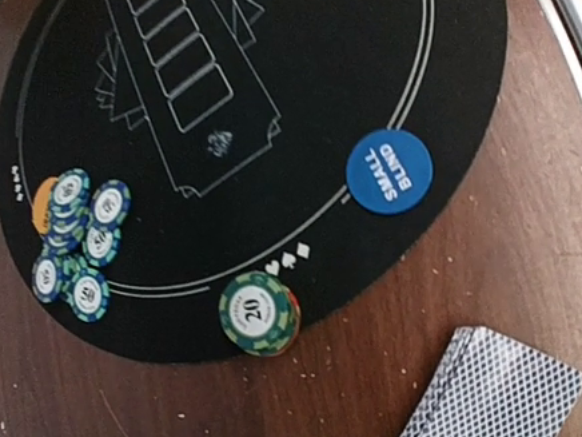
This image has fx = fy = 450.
depth order pixel (90, 365) vs pixel (454, 167) - farther: pixel (90, 365)
lens-to-pixel (98, 190) distance: 0.323 m
depth order pixel (104, 50) vs pixel (525, 231) - farther: pixel (104, 50)
